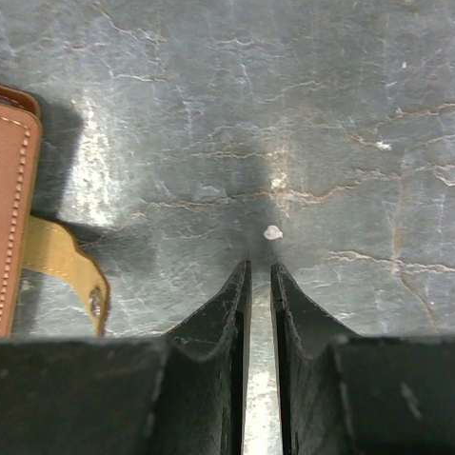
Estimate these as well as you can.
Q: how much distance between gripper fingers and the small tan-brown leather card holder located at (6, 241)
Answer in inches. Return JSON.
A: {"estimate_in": 3.6}
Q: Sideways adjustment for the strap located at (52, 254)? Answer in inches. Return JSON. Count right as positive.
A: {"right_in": -3.1}
